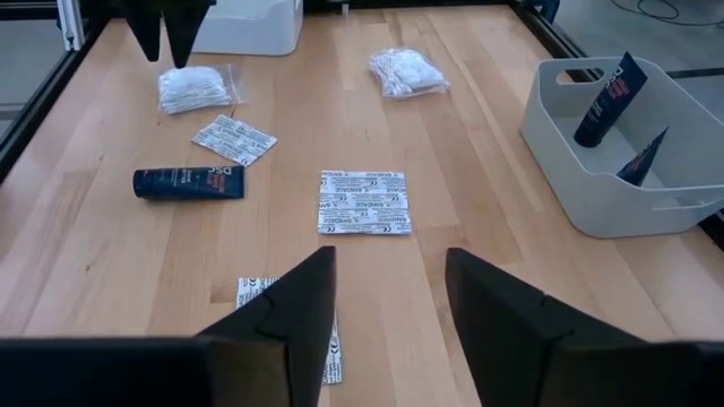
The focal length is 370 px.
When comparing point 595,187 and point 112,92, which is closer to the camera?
point 595,187

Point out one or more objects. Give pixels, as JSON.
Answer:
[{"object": "grey tray", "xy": [632, 147]}]

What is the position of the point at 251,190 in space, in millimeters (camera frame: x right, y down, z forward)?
(-113, -13, 385)

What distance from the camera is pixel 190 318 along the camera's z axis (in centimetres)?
29.7

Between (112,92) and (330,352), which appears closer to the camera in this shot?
(330,352)

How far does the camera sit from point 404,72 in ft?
1.61

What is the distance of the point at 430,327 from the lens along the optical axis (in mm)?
296

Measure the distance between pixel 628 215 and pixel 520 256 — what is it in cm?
9.8

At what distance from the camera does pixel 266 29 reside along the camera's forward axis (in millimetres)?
522

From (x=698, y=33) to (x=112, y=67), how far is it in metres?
3.48

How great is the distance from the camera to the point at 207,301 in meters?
0.31

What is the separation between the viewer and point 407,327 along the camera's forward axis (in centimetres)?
29.6

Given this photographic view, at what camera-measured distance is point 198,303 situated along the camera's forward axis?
0.30 meters

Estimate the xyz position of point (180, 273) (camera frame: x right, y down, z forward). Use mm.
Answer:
(-158, 62, 323)

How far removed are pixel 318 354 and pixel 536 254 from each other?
0.31 m

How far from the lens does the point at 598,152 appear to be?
1.413 feet

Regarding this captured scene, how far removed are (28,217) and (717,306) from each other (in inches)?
25.05
